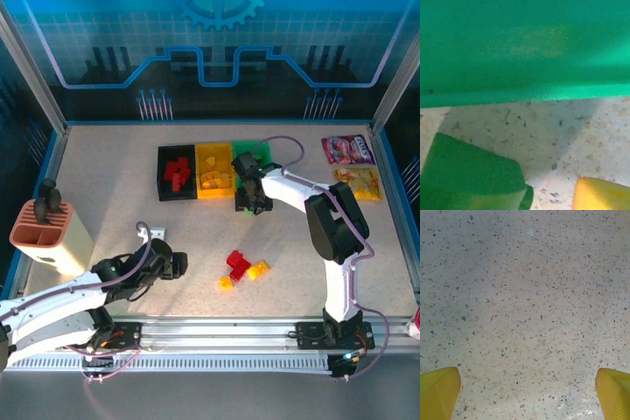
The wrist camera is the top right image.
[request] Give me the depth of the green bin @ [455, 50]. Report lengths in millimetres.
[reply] 54 millimetres
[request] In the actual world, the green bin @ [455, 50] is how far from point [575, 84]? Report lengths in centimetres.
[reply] 2.6 centimetres
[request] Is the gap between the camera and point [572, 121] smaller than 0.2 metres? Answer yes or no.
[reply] Yes
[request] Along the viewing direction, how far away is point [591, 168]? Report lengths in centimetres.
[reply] 11.1 centimetres
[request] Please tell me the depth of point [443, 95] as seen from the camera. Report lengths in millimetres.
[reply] 62 millimetres
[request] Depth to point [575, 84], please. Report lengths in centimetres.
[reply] 6.7 centimetres
